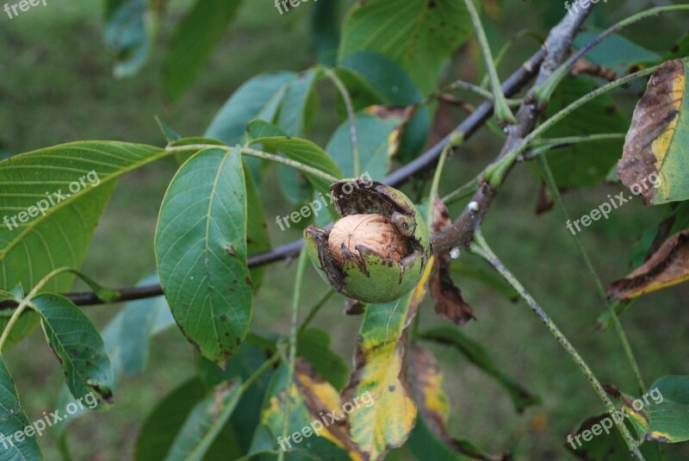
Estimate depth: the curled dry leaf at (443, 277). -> 47.0 centimetres
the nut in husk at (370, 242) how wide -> 4.8 centimetres
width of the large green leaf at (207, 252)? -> 3.9 centimetres
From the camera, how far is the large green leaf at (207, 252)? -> 45.4 centimetres
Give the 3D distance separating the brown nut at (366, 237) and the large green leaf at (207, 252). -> 9.7 centimetres
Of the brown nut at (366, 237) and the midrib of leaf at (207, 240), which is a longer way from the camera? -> the midrib of leaf
